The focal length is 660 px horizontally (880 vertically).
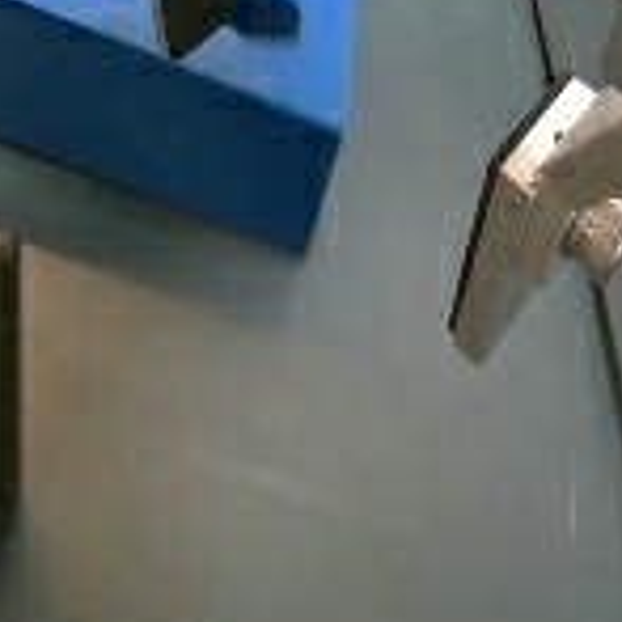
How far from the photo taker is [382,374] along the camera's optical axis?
0.251m

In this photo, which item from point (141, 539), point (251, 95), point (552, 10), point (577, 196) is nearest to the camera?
point (577, 196)

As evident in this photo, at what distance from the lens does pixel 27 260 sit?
227 mm

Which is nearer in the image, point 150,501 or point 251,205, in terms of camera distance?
point 150,501

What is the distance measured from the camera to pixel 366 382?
24.6 cm

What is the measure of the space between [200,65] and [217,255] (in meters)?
0.055

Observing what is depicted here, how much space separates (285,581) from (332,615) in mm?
15

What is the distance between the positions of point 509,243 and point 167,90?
0.506ft

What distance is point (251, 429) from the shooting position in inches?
8.66

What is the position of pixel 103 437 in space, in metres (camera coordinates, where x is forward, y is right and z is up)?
(0.201, -0.063, -0.029)

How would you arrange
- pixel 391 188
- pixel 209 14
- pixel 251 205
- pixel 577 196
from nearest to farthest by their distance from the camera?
pixel 577 196 < pixel 209 14 < pixel 251 205 < pixel 391 188

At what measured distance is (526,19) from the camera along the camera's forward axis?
467mm

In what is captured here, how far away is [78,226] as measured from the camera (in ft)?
0.791

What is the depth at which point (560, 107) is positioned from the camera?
0.107 m

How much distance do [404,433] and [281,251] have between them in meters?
0.074

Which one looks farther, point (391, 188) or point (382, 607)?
point (391, 188)

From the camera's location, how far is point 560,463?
255 mm

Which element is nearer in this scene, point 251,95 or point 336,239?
point 251,95

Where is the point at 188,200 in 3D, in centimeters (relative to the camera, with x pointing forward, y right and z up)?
(25.8, -4.8, 3.3)

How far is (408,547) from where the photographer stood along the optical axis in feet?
0.707

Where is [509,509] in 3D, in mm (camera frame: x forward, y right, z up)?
(236, 70, -52)

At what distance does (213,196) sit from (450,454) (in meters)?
0.115

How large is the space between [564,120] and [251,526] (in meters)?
0.134
